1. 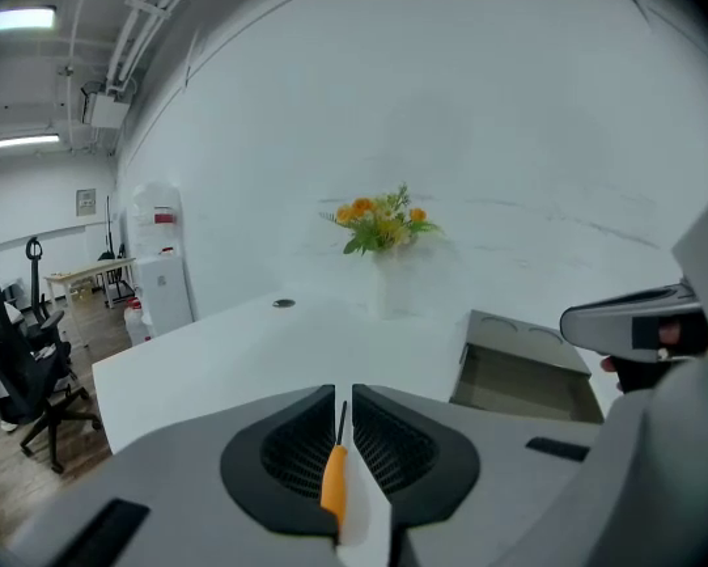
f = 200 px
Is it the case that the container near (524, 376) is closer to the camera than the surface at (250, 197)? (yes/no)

yes

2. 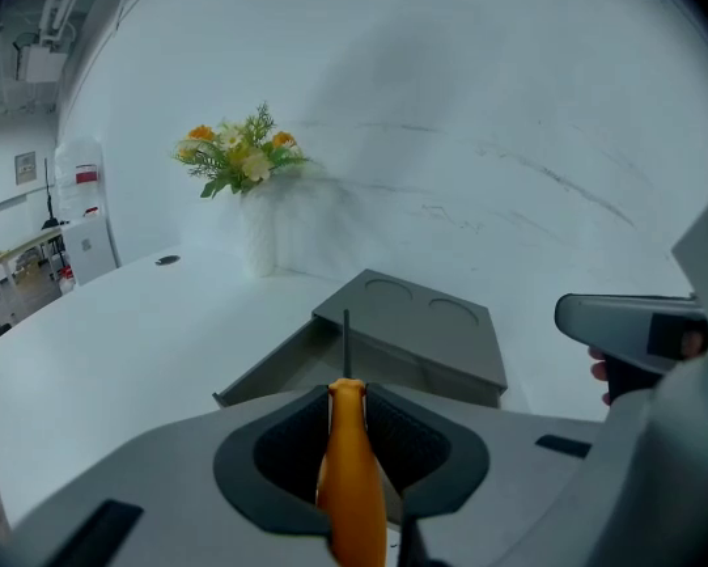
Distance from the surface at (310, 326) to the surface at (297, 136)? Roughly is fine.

0.35m

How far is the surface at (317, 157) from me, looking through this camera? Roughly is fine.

0.33m

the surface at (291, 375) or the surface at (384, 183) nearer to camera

the surface at (291, 375)

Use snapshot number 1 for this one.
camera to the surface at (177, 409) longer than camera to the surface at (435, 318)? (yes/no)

no

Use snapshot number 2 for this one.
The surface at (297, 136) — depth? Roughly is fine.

0.32m

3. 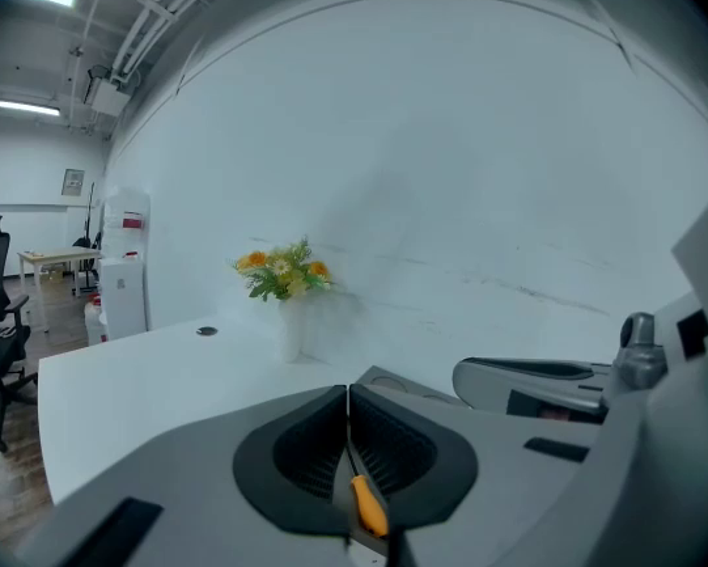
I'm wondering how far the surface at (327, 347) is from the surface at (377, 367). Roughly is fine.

0.14m

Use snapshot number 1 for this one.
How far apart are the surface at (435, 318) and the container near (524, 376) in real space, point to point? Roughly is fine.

0.26m

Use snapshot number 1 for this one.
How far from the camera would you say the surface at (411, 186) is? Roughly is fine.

0.46m

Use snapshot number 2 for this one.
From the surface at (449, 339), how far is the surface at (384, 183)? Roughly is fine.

0.27m

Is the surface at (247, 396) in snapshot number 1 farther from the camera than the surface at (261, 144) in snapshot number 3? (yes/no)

no

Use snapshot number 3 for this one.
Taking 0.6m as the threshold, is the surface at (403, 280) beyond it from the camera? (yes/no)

no

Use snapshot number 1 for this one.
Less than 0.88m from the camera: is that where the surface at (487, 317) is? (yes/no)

yes

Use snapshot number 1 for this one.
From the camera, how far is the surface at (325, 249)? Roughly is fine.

0.60m

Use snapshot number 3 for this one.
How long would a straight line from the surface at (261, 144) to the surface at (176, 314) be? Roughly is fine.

0.92m

